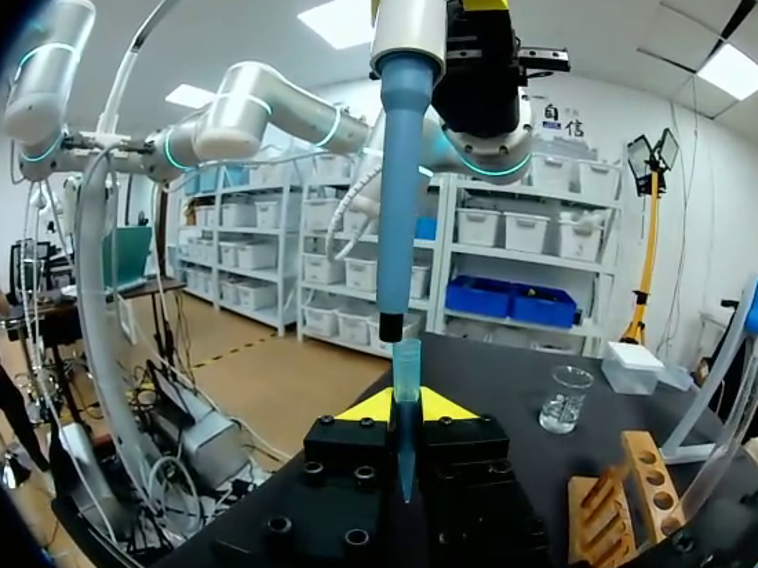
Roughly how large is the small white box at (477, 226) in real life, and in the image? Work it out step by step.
Real size ≈ 25.3 cm
Opposite edges: (458, 225), (497, 228)
Apparent size = sqrt((497 - 458)^2 + (228 - 225)^2) = 39 px
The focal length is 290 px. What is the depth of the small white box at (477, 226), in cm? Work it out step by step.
Distance = focal length * real size / apparent size = 290 * 25.3 / 39 = 188.1 cm
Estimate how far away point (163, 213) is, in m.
3.839
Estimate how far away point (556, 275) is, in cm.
213.1
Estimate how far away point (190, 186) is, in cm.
293.6
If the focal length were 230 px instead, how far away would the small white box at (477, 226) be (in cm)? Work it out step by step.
Distance = focal length * real size / apparent size = 230 * 25.3 / 39 = 149.2 cm
